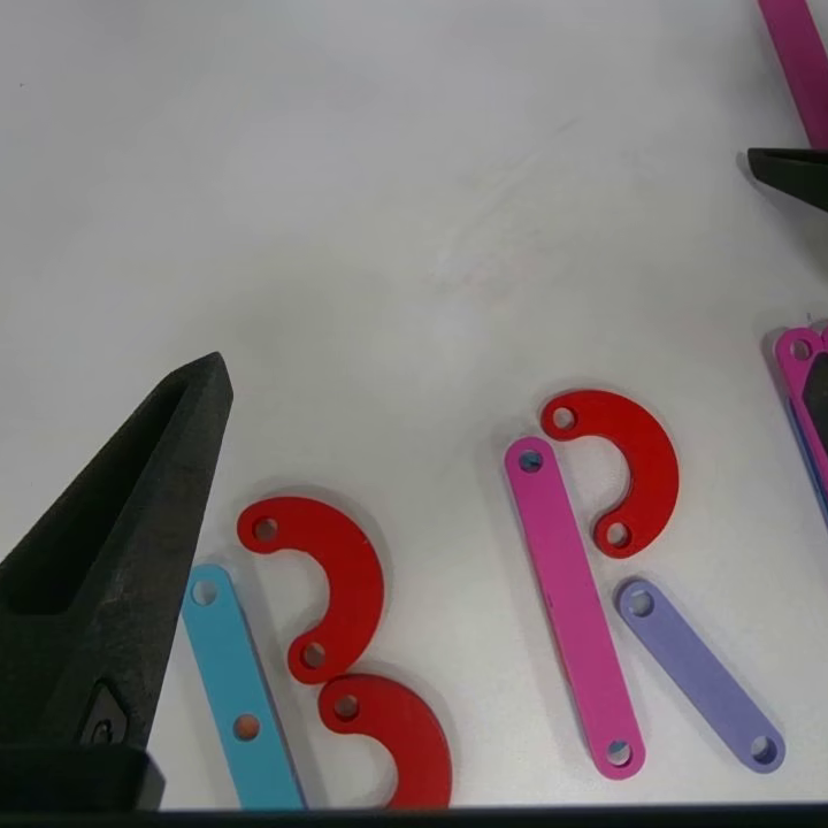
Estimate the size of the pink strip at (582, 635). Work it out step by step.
Physical size: about 13.1 cm
Endpoints: (523, 439), (625, 778)
Size in the image = sqrt((625 - 523)^2 + (778 - 439)^2) = 354 px
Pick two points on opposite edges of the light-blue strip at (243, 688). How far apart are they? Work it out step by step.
Physical size: about 2.1 cm
Endpoints: (208, 700), (264, 682)
Size in the image = sqrt((264 - 208)^2 + (700 - 682)^2) = 59 px
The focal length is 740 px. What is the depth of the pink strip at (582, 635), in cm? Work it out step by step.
Depth = focal length * physical size / size in the image = 740 * 13.1 / 354 = 27.4 cm
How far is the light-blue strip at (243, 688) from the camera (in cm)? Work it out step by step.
Depth = focal length * physical size / size in the image = 740 * 2.1 / 59 = 26.3 cm
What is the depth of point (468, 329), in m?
0.309
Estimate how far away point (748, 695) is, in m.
0.288
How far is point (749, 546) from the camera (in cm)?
29.9
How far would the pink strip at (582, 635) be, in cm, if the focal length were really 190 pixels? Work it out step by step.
Depth = focal length * physical size / size in the image = 190 * 13.1 / 354 = 7.0 cm
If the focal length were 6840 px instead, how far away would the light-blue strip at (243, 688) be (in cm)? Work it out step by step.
Depth = focal length * physical size / size in the image = 6840 * 2.1 / 59 = 243.5 cm
